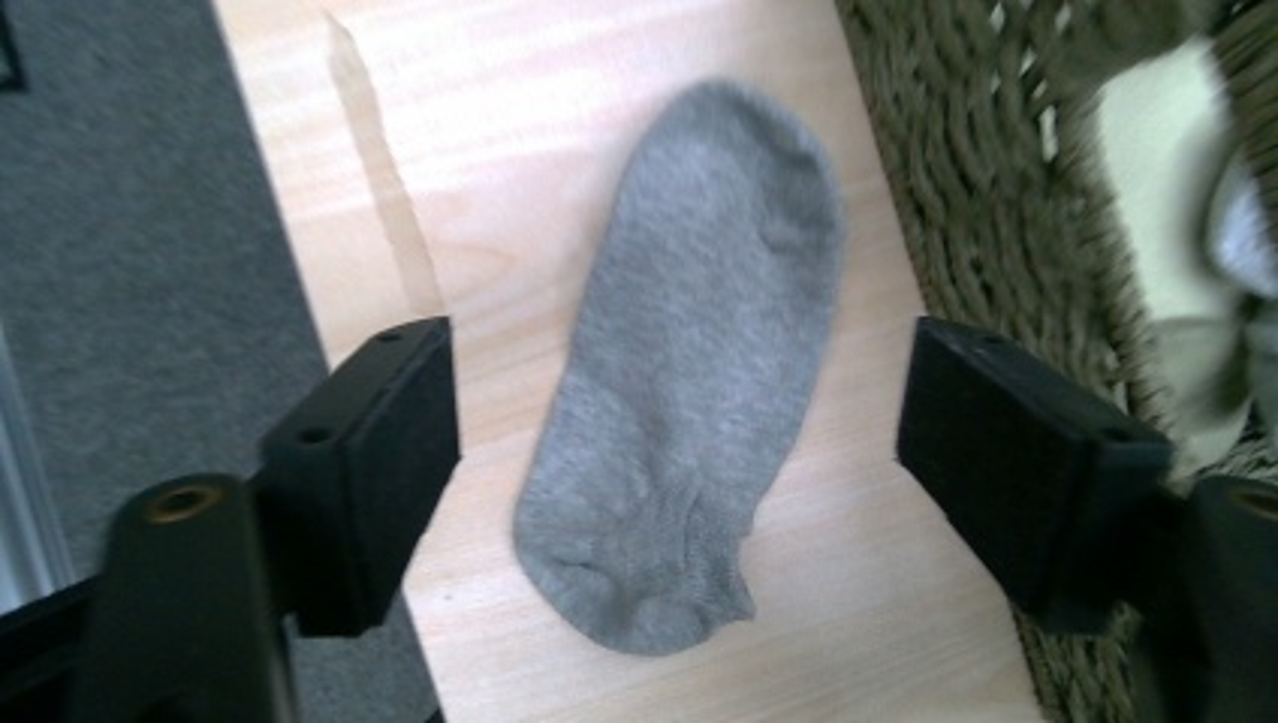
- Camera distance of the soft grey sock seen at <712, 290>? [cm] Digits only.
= 18.0
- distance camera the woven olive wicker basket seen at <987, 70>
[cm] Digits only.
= 13.9
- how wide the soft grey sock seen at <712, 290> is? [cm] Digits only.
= 6.9
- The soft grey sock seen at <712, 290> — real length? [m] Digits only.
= 0.162
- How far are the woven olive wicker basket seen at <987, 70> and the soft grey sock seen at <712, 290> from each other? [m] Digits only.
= 0.081
